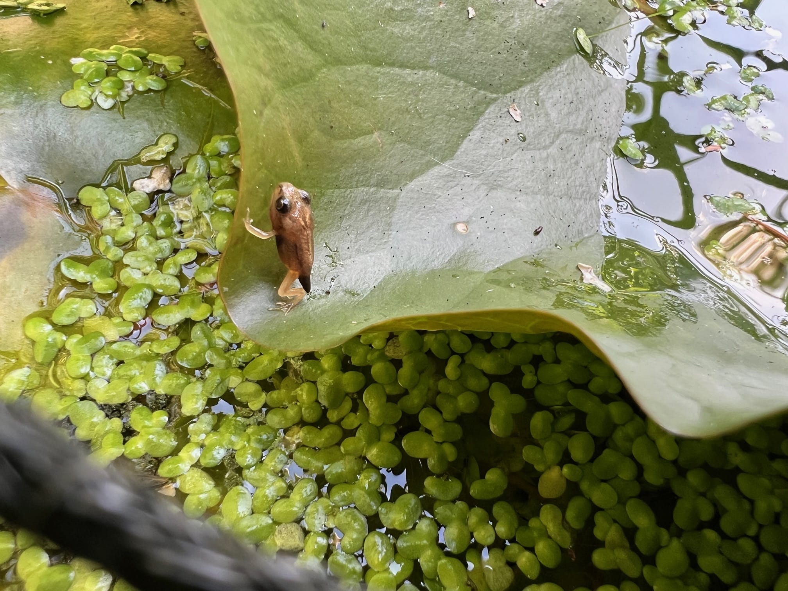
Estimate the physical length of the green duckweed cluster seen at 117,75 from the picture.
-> 0.7 inches
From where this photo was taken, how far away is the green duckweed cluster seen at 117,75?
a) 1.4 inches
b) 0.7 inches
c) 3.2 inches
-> c
